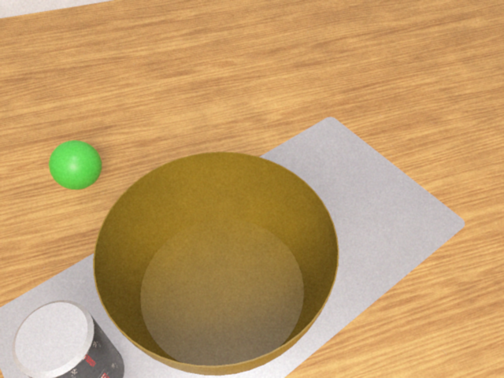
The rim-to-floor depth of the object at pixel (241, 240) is 10.3cm.
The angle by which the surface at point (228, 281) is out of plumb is 90 deg.
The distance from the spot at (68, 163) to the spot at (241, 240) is 24.1cm.
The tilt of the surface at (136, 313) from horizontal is 70 deg.
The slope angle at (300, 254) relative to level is 70 deg.
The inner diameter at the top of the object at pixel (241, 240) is 23.9cm.
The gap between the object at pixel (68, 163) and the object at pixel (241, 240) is 11.3cm.
